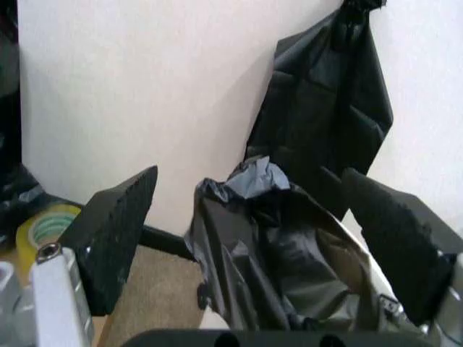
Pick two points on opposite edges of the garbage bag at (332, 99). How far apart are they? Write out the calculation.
Physical size ~ 25.2 cm
Edge pixels: (270, 81), (392, 118)
Size in the image = sqrt((392 - 270)**2 + (118 - 81)**2) = 127 px
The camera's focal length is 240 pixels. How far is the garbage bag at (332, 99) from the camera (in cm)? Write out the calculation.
Distance = focal length * physical size / size in the image = 240 * 25.2 / 127 = 47.6 cm
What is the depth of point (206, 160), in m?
0.559
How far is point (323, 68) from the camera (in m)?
0.476
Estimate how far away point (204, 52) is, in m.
0.476
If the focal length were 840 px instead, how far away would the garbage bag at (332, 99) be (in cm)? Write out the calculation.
Distance = focal length * physical size / size in the image = 840 * 25.2 / 127 = 166.7 cm
